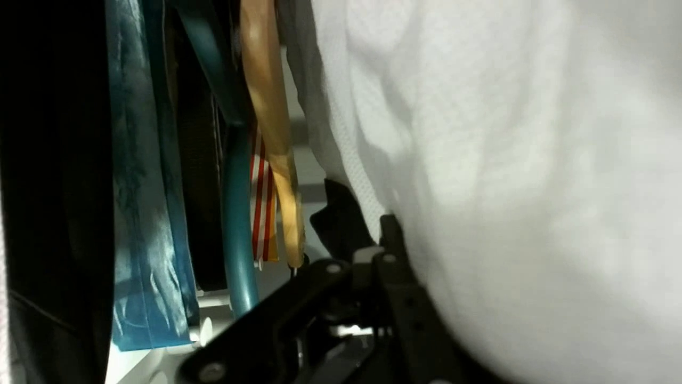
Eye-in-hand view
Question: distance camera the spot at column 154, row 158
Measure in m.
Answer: About 0.223 m.

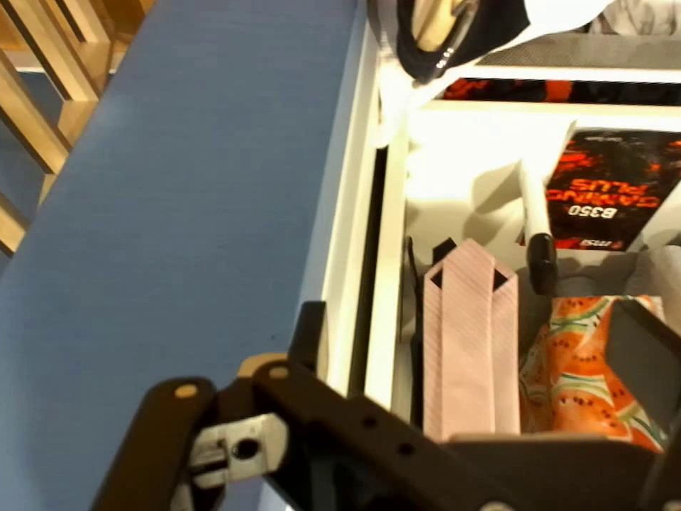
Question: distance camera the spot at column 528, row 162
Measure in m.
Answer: About 0.546 m.

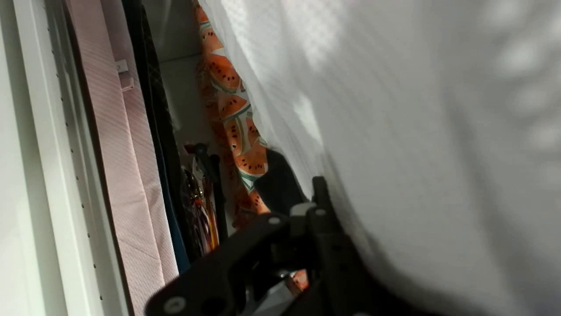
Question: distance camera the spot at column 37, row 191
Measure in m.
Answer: About 0.305 m.

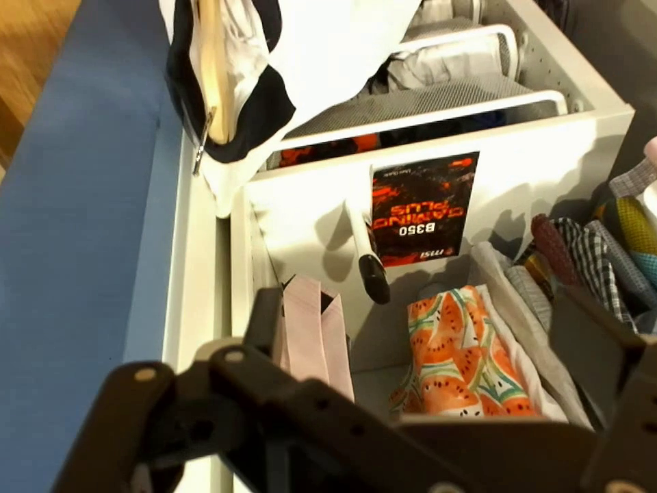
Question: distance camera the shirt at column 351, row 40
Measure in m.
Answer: About 0.566 m.

